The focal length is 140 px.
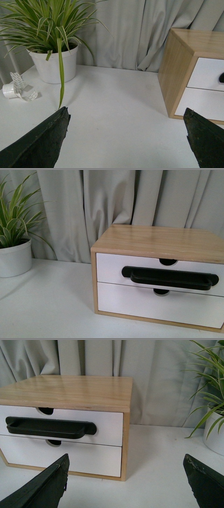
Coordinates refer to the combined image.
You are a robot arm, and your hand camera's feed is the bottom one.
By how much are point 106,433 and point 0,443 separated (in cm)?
28.5

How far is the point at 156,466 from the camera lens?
409 mm

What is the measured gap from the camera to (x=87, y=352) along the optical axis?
46.8 cm

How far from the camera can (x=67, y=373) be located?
51.3cm

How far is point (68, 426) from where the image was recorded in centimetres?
28.2

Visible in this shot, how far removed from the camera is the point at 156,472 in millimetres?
391

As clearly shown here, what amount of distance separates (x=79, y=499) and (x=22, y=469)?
20.4 cm

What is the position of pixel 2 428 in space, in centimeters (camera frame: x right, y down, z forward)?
(-25.9, 0.6, 32.6)

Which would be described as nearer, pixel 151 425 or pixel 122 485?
pixel 122 485

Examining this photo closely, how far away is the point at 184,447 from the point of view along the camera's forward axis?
0.487 metres

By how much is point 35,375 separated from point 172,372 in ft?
1.666

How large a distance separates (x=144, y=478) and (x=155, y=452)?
124mm

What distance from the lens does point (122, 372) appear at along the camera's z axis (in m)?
0.491

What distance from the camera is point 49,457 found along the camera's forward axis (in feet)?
1.173

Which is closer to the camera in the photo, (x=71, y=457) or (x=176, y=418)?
(x=71, y=457)

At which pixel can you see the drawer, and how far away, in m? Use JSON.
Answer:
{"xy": [108, 426], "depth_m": 0.278}

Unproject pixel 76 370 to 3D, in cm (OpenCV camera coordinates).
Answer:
(-13.0, -20.1, 50.4)

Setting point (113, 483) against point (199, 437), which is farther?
point (199, 437)
